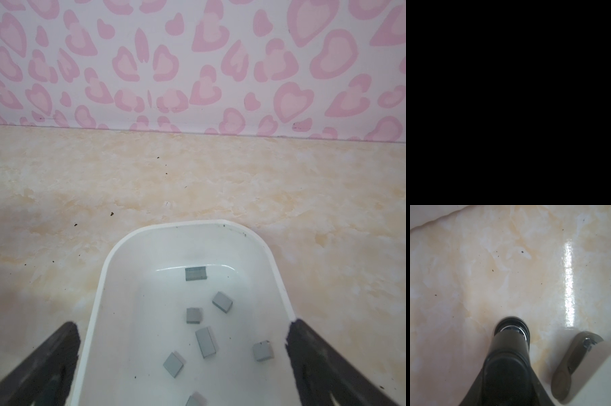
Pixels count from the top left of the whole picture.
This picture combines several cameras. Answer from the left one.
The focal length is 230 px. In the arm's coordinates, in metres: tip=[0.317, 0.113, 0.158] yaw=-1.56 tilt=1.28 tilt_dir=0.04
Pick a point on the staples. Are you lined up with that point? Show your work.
Staples: pixel (206, 342)
Where the gripper would land if it went straight down: (196, 398)
Offset right in the picture: about 0.011 m
Offset up in the picture: about 0.040 m
Picture right, in the arm's axes = (cos(yaw), sin(yaw)) = (cos(-1.56), sin(-1.56)) = (0.011, -1.000)
Picture up, in the arm's axes = (-sin(yaw), cos(yaw)) = (1.000, 0.011)
Move = offset right * picture right + offset up * picture up = 0.011 * (0.011, -1.000) + 0.040 * (1.000, 0.011) = (0.040, -0.011) m
Goal = tip + move = (0.317, 0.113) + (0.040, -0.011) = (0.357, 0.102) m
Length of the move = sqrt(0.040^2 + (-0.011)^2) = 0.041 m
Lined up (within 0.02 m)? 0.041 >= 0.02, so no
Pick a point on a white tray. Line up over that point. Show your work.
White tray: pixel (105, 281)
Where the gripper would land if it went straight down: (196, 398)
Offset right in the picture: about -0.077 m
Offset up in the picture: about 0.072 m
Picture right, in the arm's axes = (cos(yaw), sin(yaw)) = (cos(-1.56), sin(-1.56)) = (0.011, -1.000)
Picture up, in the arm's axes = (-sin(yaw), cos(yaw)) = (1.000, 0.011)
Move = offset right * picture right + offset up * picture up = -0.077 * (0.011, -1.000) + 0.072 * (1.000, 0.011) = (0.071, 0.078) m
Goal = tip + move = (0.317, 0.113) + (0.071, 0.078) = (0.388, 0.191) m
Length of the move = sqrt(0.071^2 + 0.078^2) = 0.105 m
Lined up to begin with (within 0.02 m)? 0.105 >= 0.02, so no
